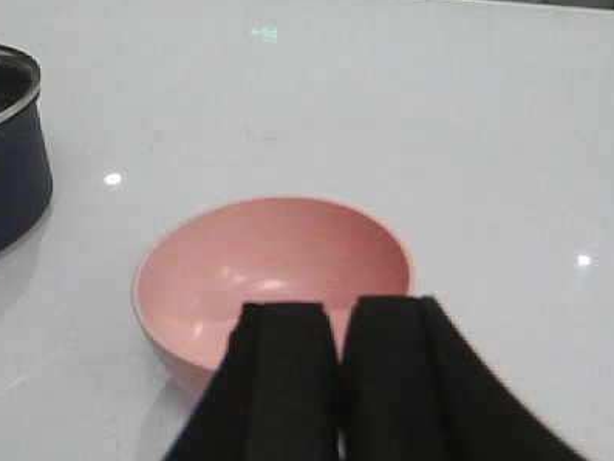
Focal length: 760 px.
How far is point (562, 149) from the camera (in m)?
0.591
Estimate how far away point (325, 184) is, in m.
0.548
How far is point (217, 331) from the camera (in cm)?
39.2
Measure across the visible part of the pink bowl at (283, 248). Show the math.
Physical size: about 13.3 cm
Opposite edges: (139, 320), (398, 241)
Size in the image = sqrt((398 - 139)^2 + (320 - 241)^2) = 271 px
